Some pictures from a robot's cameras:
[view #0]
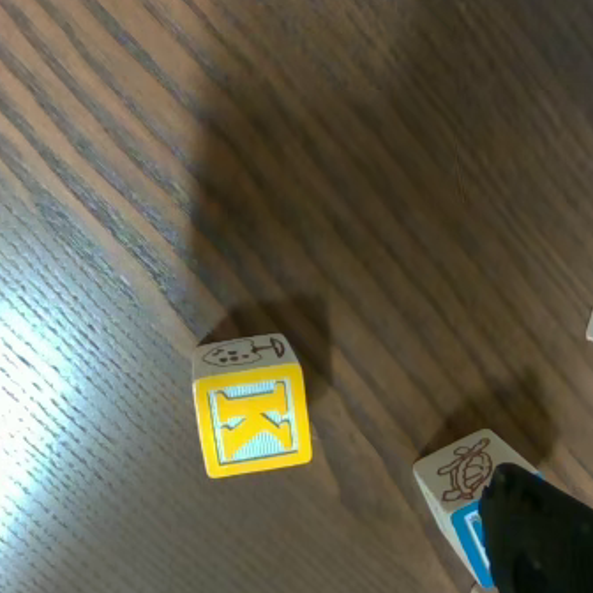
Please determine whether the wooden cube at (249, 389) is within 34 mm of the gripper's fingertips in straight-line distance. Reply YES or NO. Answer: NO
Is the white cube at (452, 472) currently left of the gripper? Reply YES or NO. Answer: NO
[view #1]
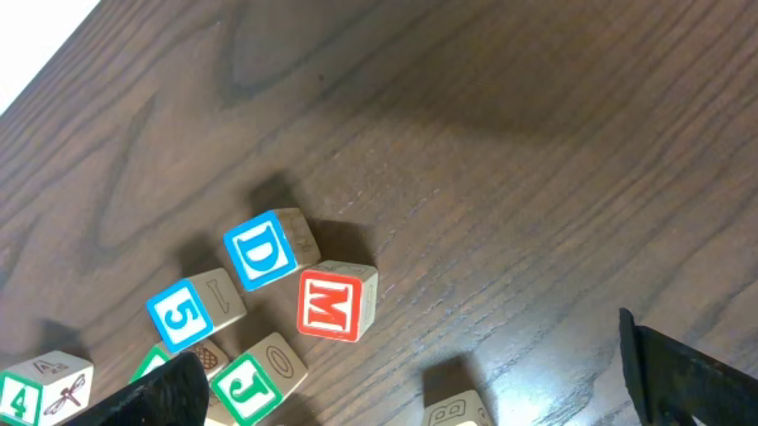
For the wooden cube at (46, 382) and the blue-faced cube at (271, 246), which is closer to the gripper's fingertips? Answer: the blue-faced cube
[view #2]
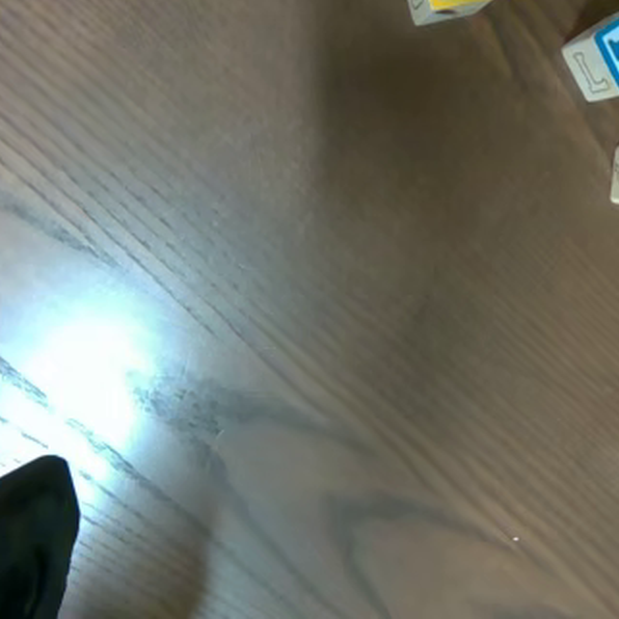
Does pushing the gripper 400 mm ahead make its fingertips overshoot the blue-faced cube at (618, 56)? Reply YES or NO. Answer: YES
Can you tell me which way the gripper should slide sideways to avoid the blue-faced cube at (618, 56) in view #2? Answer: left
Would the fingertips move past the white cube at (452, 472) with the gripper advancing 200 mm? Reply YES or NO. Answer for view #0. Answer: YES
